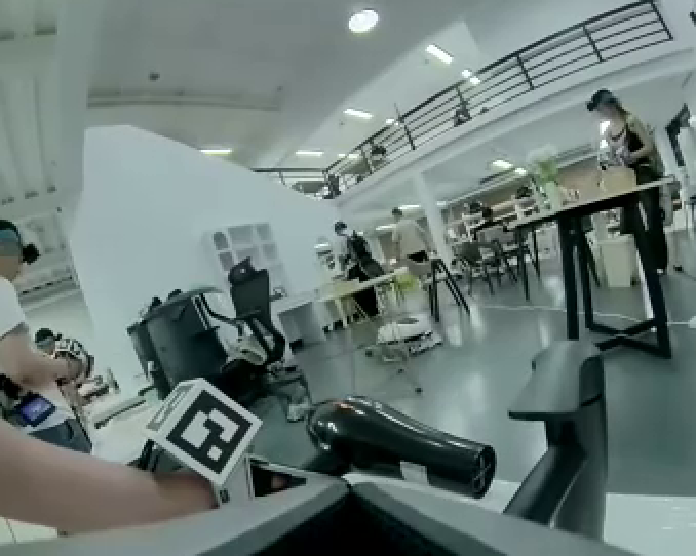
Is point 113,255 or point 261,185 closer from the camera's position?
point 113,255

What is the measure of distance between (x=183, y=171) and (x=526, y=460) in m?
4.494

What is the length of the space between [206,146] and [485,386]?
30.216 feet

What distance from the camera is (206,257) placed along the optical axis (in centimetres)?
354.8

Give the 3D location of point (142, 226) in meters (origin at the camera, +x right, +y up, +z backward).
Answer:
(-2.235, 0.620, -3.060)

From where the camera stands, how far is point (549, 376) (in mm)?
131

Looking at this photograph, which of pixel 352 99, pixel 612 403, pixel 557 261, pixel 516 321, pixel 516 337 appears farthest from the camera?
pixel 352 99

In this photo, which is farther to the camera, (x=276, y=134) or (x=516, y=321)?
(x=276, y=134)

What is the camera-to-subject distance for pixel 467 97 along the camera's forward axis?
6.038 metres

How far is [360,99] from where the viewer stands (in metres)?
7.732

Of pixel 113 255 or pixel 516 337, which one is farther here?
pixel 113 255

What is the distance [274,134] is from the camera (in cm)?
856.9

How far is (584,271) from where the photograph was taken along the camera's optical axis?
59.60 inches

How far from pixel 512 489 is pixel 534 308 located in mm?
2570

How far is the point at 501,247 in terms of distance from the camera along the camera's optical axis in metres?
3.997

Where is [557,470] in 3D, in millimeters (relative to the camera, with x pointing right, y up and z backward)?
(120, -105, -132)

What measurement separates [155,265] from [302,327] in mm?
2017

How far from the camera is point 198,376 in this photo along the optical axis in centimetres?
221.6

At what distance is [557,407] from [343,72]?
8475 millimetres

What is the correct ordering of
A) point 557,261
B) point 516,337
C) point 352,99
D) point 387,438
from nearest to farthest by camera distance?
point 387,438, point 516,337, point 557,261, point 352,99

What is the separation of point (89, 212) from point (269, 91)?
19.546 feet

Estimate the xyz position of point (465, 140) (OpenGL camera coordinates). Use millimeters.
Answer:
(2250, 2742, -5704)

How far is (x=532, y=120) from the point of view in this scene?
4.795 meters
